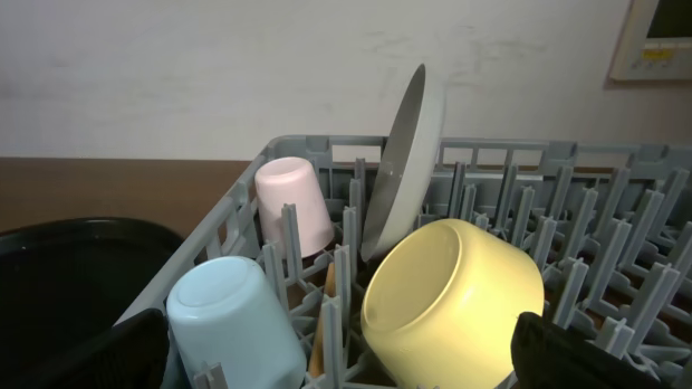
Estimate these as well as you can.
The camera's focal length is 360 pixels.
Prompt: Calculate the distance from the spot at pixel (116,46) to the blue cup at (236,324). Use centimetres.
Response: 59.6 centimetres

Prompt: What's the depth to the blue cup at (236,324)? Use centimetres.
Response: 19.0 centimetres

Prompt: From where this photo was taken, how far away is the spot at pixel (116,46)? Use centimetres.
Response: 58.4 centimetres

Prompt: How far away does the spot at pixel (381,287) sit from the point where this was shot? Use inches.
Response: 9.6 inches

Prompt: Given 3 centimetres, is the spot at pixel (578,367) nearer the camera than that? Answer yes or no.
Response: no

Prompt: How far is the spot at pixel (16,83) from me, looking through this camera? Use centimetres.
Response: 62.9 centimetres

